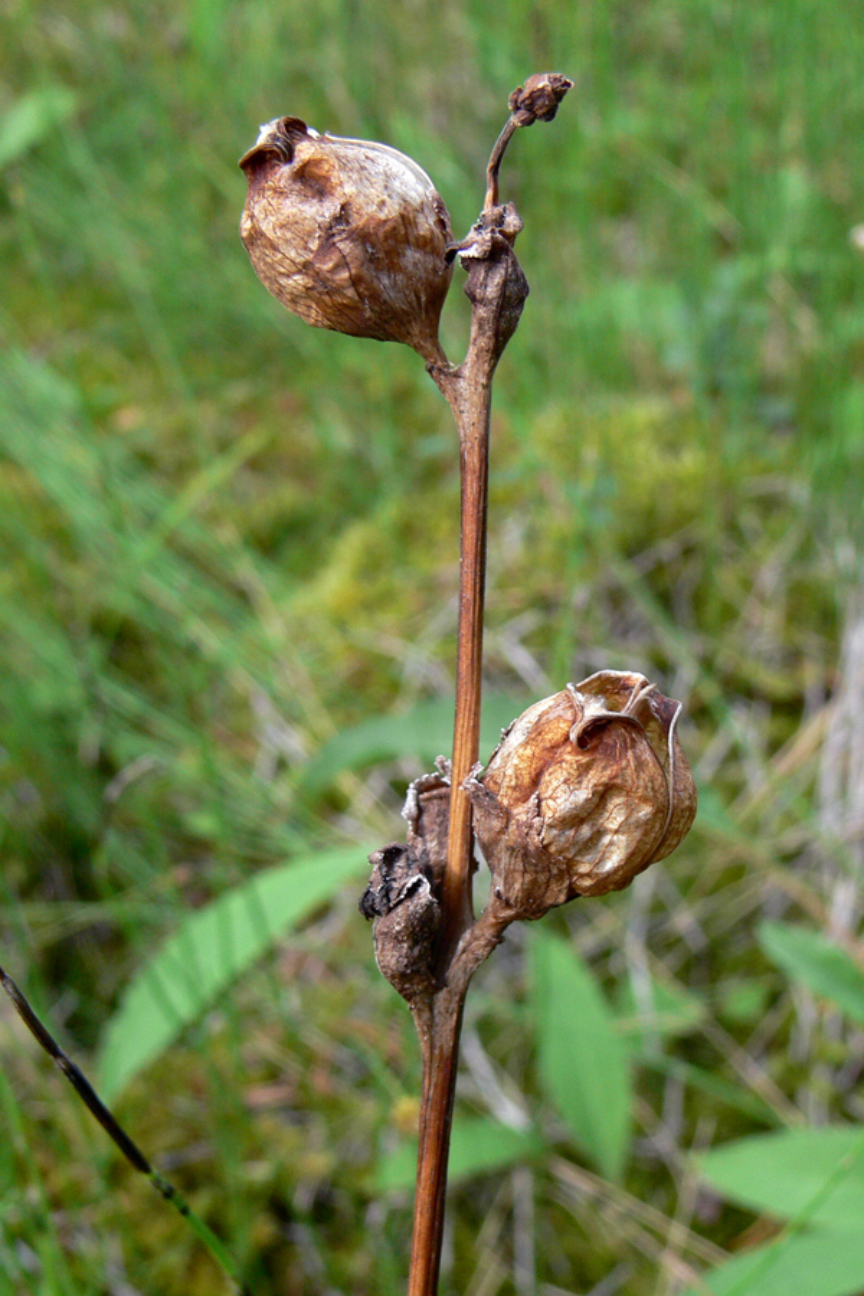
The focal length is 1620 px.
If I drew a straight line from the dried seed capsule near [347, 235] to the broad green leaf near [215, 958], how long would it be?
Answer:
The dried seed capsule near [347, 235] and the broad green leaf near [215, 958] sit about 5.4 inches from each other.
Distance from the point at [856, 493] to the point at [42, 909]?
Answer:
The real-world distance between the point at [42, 909] and the point at [856, 493] is approximately 6.5 inches.
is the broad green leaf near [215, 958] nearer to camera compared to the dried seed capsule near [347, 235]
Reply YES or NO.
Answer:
NO
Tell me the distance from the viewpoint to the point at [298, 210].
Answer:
The point at [298, 210] sits 4.3 inches from the camera.
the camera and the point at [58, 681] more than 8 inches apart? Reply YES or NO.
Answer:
YES
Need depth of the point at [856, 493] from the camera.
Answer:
The estimated depth of the point at [856, 493] from the camera is 11.9 inches.
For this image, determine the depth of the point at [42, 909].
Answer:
Along the camera's viewing axis, the point at [42, 909] is 10.7 inches out.
